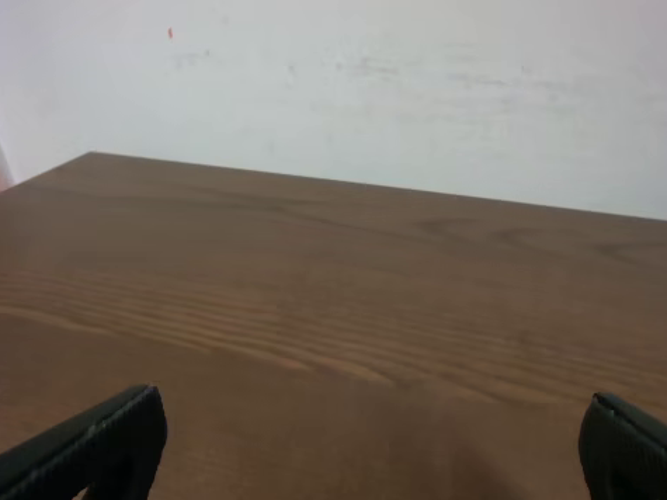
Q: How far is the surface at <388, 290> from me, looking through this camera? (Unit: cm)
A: 42 centimeters
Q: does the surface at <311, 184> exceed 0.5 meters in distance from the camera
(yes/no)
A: Yes
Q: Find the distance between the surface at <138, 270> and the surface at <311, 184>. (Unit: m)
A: 0.27 meters
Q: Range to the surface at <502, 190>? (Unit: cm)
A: 63 centimeters
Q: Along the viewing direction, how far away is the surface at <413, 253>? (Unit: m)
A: 0.48 meters
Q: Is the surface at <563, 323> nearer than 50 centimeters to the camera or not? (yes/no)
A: Yes
